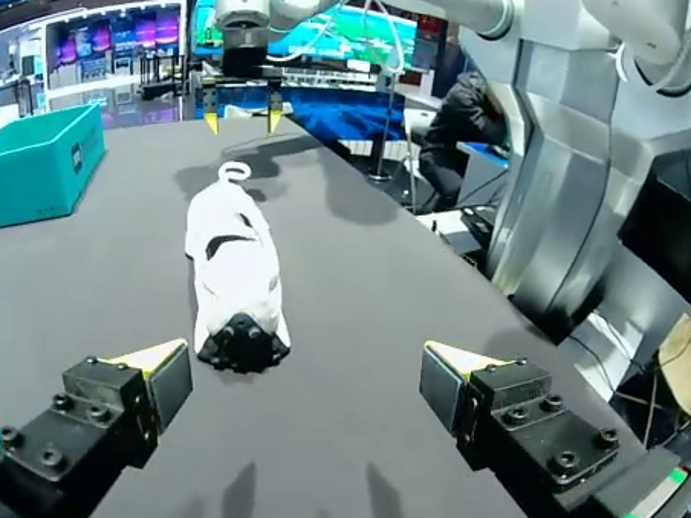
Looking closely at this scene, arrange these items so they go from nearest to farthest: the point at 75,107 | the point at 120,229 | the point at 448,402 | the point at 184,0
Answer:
1. the point at 448,402
2. the point at 120,229
3. the point at 75,107
4. the point at 184,0

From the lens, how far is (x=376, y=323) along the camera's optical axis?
356 millimetres

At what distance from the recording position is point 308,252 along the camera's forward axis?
0.445m

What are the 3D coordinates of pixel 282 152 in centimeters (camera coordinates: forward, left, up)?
(77.4, 15.9, 26.9)

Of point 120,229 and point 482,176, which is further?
point 482,176

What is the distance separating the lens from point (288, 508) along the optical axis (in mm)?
183

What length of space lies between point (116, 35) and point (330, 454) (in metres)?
6.392

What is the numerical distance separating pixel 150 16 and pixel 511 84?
237.81 inches

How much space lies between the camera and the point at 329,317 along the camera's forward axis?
0.354m

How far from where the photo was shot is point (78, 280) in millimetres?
309

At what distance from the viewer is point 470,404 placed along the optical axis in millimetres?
76

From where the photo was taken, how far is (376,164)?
9.721 feet

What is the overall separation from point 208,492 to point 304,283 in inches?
10.45

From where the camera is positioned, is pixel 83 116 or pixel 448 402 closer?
pixel 448 402

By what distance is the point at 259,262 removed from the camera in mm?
255

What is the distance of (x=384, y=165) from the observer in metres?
3.140

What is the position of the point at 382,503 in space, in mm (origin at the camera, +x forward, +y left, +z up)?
(195, -32, -188)

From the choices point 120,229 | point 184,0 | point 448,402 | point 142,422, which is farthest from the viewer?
point 184,0

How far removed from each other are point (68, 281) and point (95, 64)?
615.3 centimetres

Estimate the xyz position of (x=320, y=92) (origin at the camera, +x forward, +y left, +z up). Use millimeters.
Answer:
(2491, 199, 1412)

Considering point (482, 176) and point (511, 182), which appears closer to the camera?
point (511, 182)

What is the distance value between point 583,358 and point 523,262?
304 mm

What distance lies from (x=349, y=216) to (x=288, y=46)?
90.11 inches
